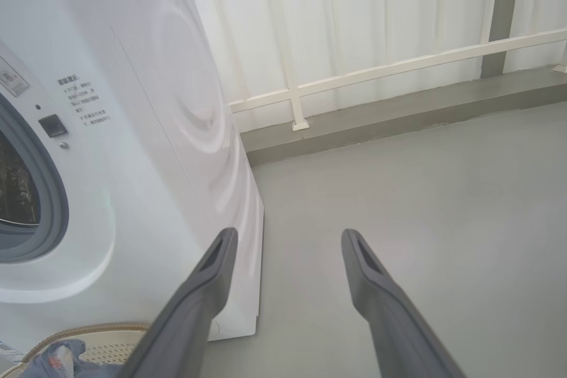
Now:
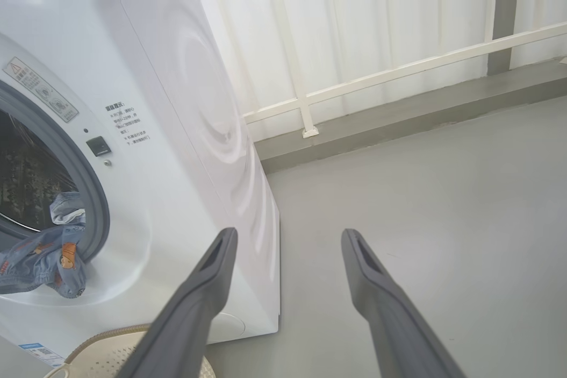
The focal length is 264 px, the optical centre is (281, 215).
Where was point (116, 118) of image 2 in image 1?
[71, 93]
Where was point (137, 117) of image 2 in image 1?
[95, 94]
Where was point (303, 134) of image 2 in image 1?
[293, 127]
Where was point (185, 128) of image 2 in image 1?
[155, 110]
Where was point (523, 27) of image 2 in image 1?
[519, 31]
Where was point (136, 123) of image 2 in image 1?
[94, 101]
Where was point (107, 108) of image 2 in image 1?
[59, 82]
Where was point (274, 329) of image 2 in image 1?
[251, 331]
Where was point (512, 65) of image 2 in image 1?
[505, 70]
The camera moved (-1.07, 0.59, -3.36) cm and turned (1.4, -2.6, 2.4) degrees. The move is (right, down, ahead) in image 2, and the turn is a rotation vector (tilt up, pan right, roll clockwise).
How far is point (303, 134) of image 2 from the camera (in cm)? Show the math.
In image 1: (293, 127)
Lens distortion: small
With the camera's turn undone = (293, 127) rotated by (-1.4, 2.6, -2.4) degrees = (301, 133)
Parallax in x = 301 - 303 = -2 px, too small to triangulate
Depth ≈ 123.1 cm
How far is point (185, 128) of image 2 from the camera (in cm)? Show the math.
In image 1: (155, 110)
Lens distortion: small
With the camera's turn undone = (155, 110) rotated by (-1.4, 2.6, -2.4) degrees = (166, 124)
Parallax in x = 166 - 185 = -19 px
Pixels from centre = 166 - 281 = -115 px
Depth = (focal length × move right - pixels from centre × move ahead) / parallax = (264 × (-1.07) - (-115) × (-3.36)) / (-19) = (-282.48 - 386.4) / (-19) = -668.88 / (-19) = 35.2 cm
